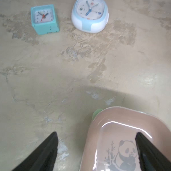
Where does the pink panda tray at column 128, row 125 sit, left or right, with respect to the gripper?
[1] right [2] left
1
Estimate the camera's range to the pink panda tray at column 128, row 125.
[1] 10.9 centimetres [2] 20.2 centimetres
2
